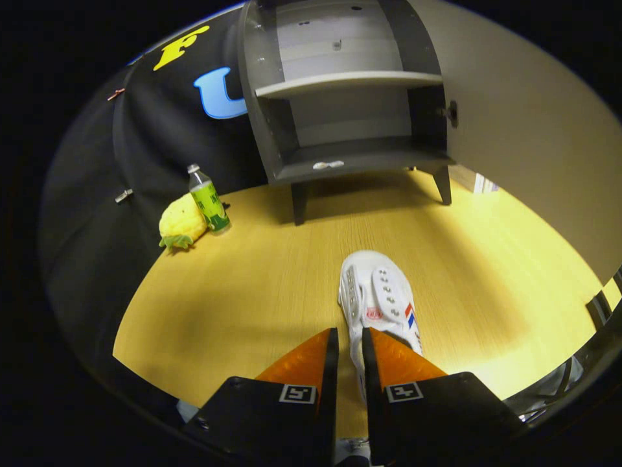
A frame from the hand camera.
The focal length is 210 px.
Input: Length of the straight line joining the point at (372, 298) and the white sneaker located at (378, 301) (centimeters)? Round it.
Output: 1 centimetre
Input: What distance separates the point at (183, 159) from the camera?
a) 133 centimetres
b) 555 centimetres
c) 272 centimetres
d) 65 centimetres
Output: d
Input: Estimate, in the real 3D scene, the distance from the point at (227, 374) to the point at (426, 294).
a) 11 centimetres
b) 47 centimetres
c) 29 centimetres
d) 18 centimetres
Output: c
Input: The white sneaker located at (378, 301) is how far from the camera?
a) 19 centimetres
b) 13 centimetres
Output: a
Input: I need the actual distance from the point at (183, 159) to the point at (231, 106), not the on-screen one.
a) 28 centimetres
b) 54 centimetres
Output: a
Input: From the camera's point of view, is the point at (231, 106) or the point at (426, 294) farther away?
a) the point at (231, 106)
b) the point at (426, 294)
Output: a
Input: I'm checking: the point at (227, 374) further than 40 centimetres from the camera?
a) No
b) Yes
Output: a
